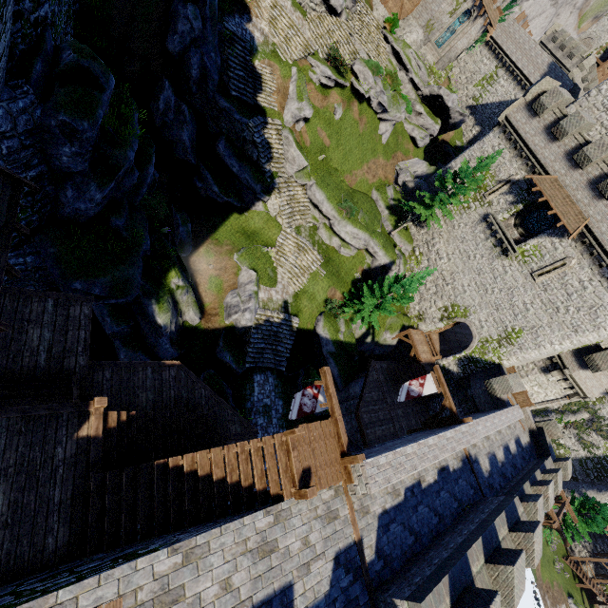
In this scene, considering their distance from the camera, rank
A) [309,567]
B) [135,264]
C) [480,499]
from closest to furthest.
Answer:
[309,567]
[135,264]
[480,499]

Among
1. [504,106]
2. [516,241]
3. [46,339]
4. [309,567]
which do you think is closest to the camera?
[309,567]

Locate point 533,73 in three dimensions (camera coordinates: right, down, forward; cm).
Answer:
(2811, -2823, 3725)

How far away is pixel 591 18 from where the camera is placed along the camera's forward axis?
71.5 m

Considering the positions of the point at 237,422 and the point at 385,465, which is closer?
the point at 385,465

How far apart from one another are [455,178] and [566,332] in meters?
15.2

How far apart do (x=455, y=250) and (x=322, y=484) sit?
26.0 meters

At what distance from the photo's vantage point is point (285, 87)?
23.3 m

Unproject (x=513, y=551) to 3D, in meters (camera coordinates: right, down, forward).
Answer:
(7.69, 9.08, 11.16)

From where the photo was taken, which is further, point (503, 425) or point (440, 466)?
point (503, 425)

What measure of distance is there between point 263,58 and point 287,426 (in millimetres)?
26418

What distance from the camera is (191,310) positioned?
19.1 metres

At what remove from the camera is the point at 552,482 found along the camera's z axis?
58.9 feet

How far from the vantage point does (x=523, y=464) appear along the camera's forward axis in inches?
852

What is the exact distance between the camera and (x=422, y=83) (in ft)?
109

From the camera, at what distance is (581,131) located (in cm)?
2277

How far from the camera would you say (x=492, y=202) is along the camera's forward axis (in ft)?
88.5

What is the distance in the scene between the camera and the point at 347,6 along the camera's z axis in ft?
89.0

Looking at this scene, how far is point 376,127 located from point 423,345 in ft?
72.5

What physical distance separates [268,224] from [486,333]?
20.6 m

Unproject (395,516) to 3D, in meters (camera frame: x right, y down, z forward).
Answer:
(3.42, 7.93, 11.35)

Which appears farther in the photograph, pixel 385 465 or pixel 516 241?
pixel 516 241

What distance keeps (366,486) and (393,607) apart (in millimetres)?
3061
